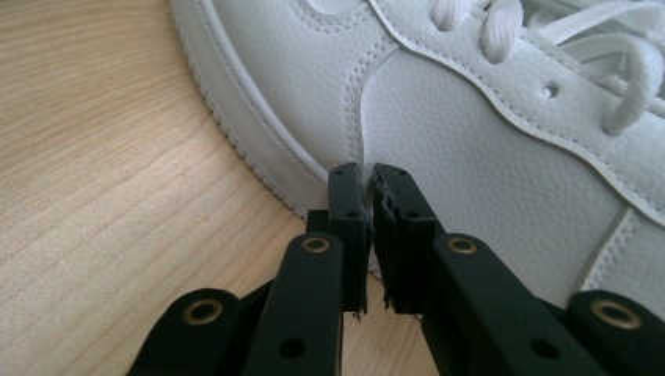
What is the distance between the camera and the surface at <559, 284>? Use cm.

8.0 centimeters

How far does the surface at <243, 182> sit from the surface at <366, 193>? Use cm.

5.4 centimeters

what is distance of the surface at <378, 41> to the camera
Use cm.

9.5 centimeters

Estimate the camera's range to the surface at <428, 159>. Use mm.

92 millimeters

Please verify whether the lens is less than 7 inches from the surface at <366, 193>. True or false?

true

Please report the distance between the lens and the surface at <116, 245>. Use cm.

10.3 centimeters

